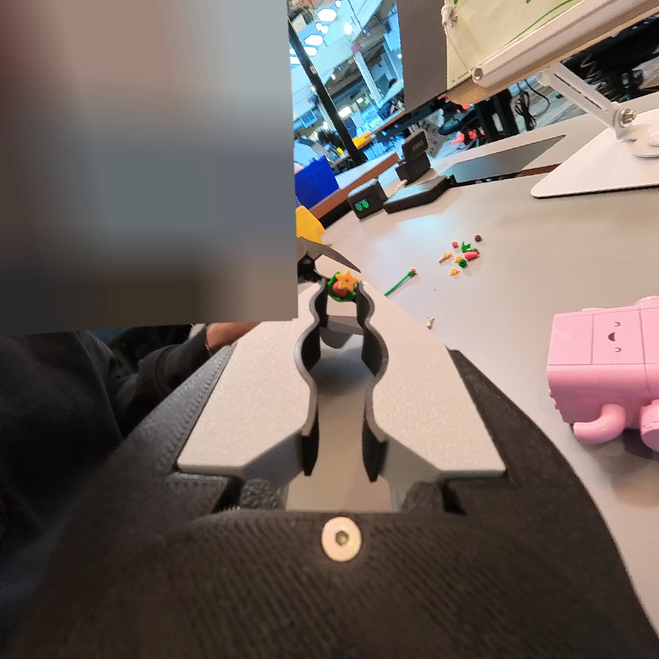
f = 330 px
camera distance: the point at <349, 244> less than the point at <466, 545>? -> no
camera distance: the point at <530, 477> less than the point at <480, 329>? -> yes
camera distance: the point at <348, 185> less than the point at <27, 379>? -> no
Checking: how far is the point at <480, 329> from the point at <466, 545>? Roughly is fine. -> about 21 centimeters
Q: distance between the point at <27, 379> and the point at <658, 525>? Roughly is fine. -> about 36 centimeters
